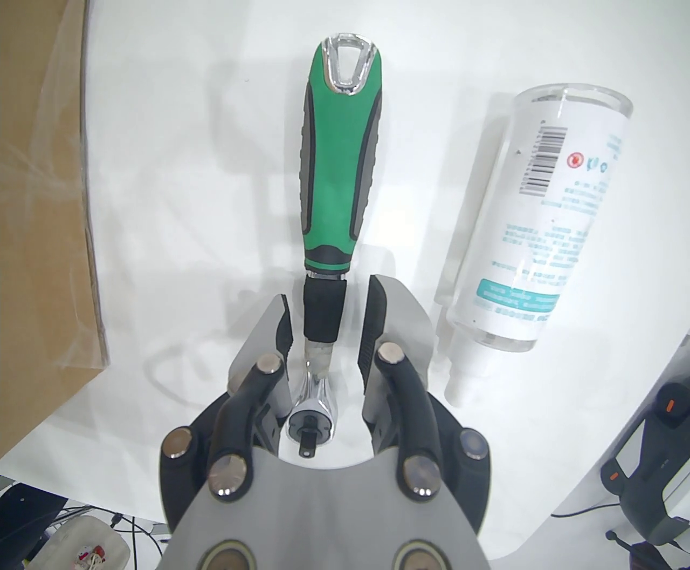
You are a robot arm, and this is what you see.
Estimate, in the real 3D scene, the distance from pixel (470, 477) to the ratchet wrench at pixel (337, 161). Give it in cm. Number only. 10.4
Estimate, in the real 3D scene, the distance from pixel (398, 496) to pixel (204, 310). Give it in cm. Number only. 13.4
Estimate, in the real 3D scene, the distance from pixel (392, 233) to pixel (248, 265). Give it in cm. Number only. 7.6
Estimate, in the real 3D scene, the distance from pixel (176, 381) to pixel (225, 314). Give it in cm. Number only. 6.6
